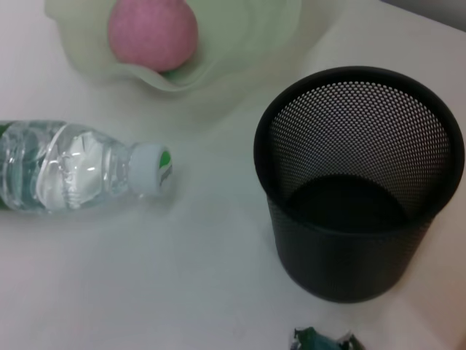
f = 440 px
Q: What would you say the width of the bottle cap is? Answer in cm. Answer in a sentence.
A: The width across the bottle cap works out to 2.7 cm.
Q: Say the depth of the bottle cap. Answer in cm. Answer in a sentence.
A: The distance between the lens and the bottle cap is 26.3 cm.
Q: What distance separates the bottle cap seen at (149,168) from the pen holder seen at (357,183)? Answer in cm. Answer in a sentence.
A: The Euclidean distance from the bottle cap to the pen holder measures 12.8 cm.
